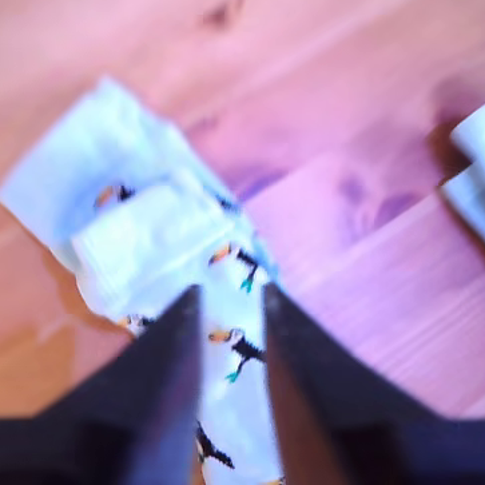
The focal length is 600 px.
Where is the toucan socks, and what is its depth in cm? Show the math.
Pixel: (163, 271)
Edges: (127, 328), (255, 234)
Size in pixels = √((255 - 127)² + (328 - 234)²) = 159 px
Real size ≈ 7.4 cm
Depth = focal length × real size / size in pixels = 600 × 7.4 / 159 = 27.9 cm
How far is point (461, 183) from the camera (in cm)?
30.4
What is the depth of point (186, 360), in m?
0.108
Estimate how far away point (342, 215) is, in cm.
30.3
